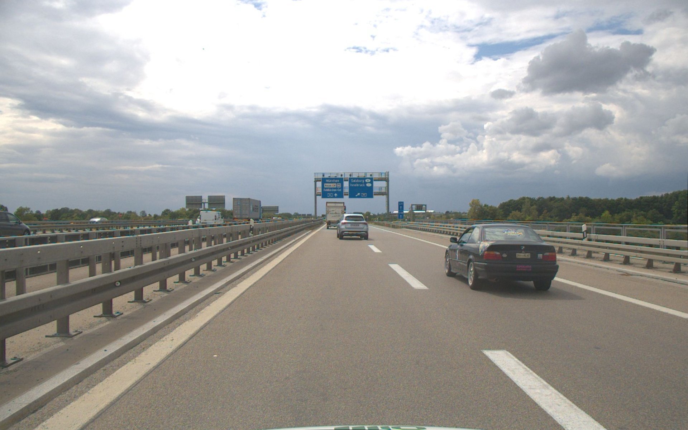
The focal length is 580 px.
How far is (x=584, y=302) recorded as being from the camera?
10.3m

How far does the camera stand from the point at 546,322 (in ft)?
26.9

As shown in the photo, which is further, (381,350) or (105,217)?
(105,217)

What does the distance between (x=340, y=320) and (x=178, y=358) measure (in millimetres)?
2760

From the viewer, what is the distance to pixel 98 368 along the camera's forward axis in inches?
217

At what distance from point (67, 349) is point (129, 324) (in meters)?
1.43

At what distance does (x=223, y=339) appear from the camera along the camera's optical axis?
6.99 m

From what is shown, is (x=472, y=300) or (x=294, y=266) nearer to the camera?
(x=472, y=300)

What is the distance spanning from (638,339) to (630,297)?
13.4 ft

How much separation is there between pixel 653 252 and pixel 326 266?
29.9ft

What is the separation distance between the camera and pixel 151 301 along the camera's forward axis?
946 centimetres

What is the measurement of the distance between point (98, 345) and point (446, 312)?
505 cm

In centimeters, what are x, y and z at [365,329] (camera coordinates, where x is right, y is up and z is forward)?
(21, -149, 765)

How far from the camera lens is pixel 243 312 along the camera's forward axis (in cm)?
890

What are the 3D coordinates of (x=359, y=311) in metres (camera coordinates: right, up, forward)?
(0.16, -1.50, 9.17)

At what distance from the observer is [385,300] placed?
1024cm

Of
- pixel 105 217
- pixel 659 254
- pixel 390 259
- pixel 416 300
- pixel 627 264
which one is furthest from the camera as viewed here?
pixel 105 217

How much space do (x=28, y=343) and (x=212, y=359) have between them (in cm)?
213

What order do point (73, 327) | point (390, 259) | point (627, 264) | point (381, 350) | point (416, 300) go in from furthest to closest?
point (390, 259)
point (627, 264)
point (416, 300)
point (73, 327)
point (381, 350)

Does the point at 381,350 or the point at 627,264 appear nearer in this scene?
the point at 381,350

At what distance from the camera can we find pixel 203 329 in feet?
24.8

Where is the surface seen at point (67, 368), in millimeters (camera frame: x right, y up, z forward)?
(-2592, -1375, 5316)

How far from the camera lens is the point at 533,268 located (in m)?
10.7
